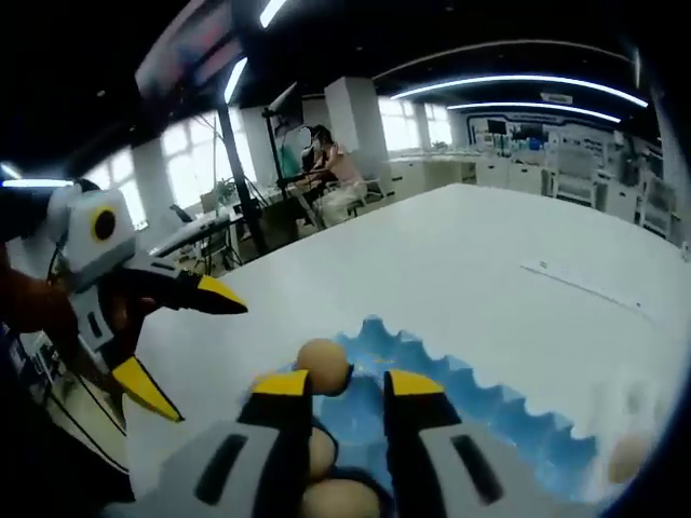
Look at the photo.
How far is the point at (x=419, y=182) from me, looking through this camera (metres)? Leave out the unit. 2.86
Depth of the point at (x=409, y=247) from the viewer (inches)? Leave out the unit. 16
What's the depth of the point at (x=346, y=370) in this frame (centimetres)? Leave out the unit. 15
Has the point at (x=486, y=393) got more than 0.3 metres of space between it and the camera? Nope.
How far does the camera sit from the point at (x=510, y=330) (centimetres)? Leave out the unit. 19
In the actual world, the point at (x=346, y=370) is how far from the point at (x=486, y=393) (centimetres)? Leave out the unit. 10
